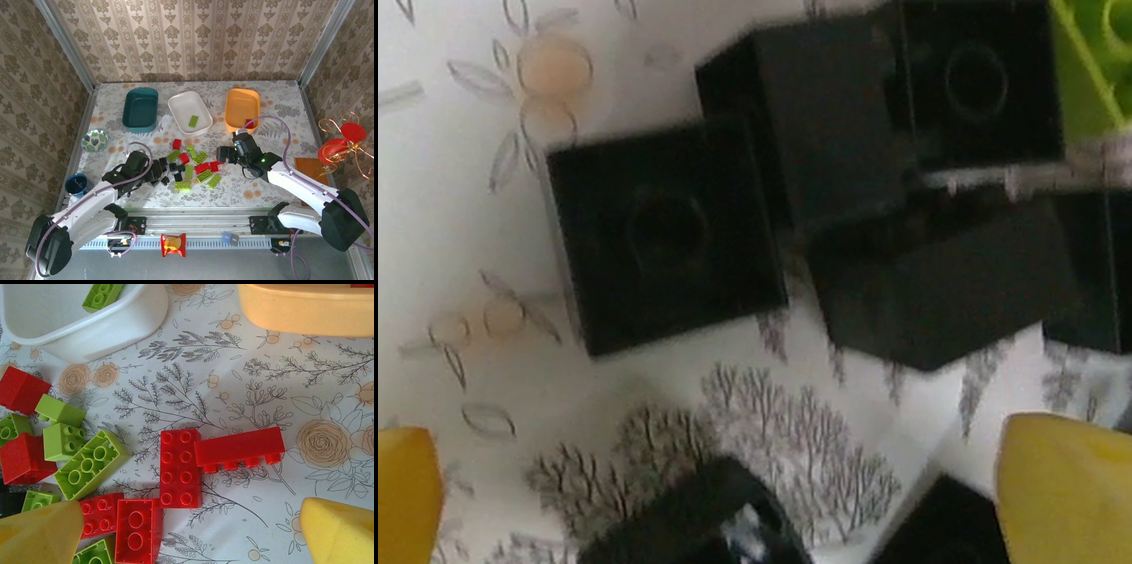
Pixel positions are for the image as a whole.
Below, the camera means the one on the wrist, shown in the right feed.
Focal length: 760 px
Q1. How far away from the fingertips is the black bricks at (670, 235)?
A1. 3.6 centimeters

